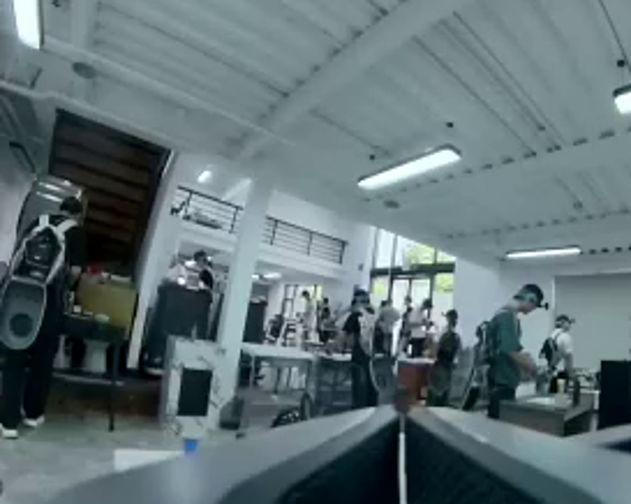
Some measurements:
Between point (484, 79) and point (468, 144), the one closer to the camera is point (484, 79).
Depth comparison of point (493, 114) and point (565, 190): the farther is point (565, 190).
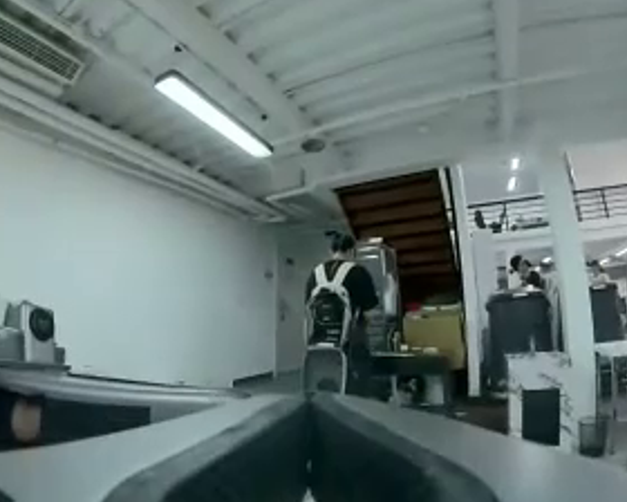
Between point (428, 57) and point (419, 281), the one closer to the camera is point (428, 57).
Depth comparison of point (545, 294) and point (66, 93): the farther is point (545, 294).
